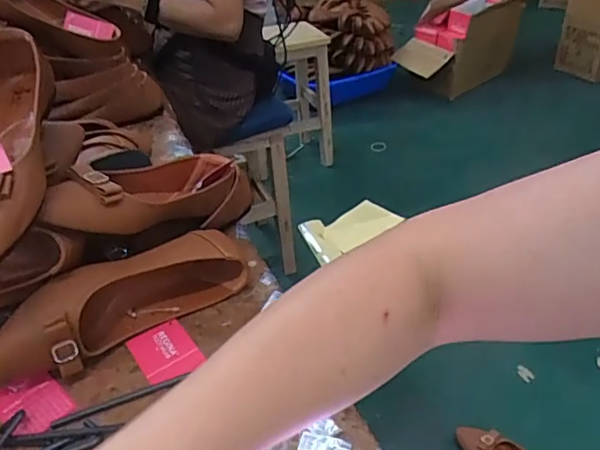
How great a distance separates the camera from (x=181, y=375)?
0.50 m

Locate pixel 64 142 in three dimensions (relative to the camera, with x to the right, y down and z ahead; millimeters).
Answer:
(-242, -84, 553)

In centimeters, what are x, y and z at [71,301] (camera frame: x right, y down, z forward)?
(-20.5, 6.9, 48.1)

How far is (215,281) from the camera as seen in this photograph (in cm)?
60.2

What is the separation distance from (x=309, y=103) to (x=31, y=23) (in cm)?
143.7

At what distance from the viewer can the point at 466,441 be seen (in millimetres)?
1212

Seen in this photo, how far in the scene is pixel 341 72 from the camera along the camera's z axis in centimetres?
246.3

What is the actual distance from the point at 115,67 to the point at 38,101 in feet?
1.26

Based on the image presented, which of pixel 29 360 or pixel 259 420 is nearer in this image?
pixel 259 420

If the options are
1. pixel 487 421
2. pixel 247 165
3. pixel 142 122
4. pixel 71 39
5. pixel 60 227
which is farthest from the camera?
pixel 247 165

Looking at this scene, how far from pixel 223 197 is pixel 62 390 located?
264mm

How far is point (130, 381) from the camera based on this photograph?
19.71 inches

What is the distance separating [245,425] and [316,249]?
1.56 m

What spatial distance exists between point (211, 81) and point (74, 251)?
30.32 inches

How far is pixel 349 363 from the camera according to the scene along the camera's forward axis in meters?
0.29

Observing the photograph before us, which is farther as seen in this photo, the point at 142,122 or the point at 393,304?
the point at 142,122

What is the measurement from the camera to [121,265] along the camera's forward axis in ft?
1.69

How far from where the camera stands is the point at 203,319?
0.56 metres

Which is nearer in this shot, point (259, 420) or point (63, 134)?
point (259, 420)

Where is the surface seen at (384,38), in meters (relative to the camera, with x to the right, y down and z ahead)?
(0.407, -0.897, 2.621)

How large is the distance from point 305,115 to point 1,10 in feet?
4.86

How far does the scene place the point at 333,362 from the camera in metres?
0.29

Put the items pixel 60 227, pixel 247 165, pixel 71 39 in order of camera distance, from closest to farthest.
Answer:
1. pixel 60 227
2. pixel 71 39
3. pixel 247 165
